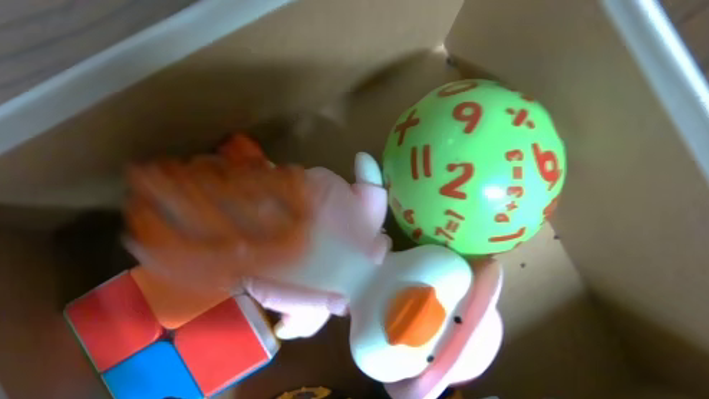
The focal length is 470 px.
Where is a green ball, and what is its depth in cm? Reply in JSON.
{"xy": [472, 157], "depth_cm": 14.2}
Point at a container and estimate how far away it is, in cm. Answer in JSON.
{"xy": [655, 303], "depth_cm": 16.7}
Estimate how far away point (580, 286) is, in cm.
21.0
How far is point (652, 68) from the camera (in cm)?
11.4
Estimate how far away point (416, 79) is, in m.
0.210
